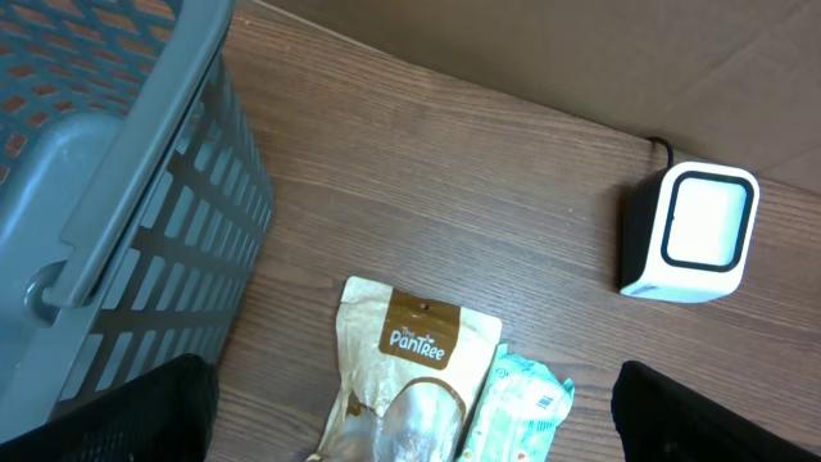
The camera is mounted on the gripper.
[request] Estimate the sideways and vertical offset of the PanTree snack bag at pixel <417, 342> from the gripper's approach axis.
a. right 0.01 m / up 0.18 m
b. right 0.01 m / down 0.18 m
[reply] b
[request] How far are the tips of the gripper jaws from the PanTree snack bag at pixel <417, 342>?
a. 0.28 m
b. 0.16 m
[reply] a
